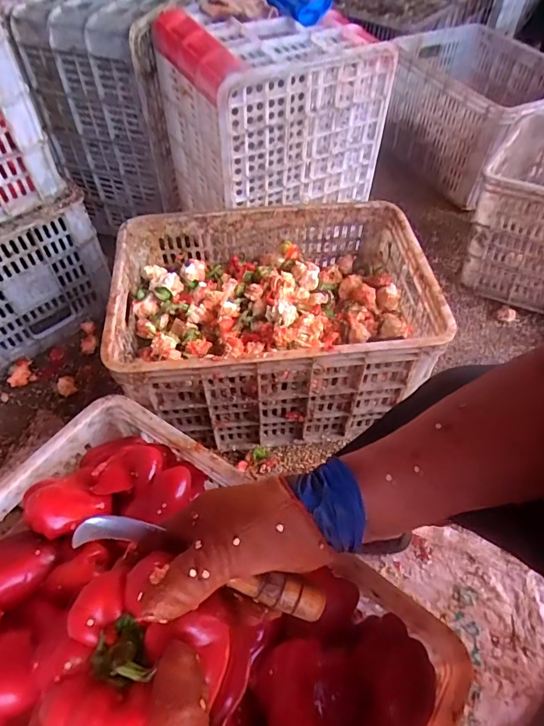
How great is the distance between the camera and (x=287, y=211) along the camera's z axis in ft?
2.794

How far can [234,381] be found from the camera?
692mm

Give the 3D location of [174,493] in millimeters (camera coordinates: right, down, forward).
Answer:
(-109, 146, 507)

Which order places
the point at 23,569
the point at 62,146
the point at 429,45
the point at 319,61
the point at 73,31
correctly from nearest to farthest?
the point at 23,569 < the point at 319,61 < the point at 73,31 < the point at 62,146 < the point at 429,45

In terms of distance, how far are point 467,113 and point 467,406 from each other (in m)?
1.207

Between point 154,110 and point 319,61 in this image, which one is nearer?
point 319,61

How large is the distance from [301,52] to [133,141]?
406 millimetres

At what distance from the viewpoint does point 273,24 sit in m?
0.780

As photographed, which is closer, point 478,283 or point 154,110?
point 154,110

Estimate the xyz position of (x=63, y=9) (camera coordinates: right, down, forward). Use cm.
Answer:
(-38.5, -65.2, 84.2)

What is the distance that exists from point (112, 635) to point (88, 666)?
1.9cm

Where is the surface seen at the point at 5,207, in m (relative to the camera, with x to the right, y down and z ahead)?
(-0.473, -0.275, 0.808)

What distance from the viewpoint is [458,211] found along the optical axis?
4.391 feet

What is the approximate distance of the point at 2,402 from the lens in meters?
0.933

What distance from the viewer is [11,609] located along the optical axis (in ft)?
1.564

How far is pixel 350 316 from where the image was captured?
80.5 centimetres

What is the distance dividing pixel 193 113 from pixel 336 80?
0.261 meters

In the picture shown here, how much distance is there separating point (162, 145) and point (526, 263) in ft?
2.766

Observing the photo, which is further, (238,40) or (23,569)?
(238,40)

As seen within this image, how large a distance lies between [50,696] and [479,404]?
318 millimetres

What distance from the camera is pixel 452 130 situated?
127.6 cm

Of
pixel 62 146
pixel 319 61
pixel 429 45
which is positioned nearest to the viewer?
pixel 319 61

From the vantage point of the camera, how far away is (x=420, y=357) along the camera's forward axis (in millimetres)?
684
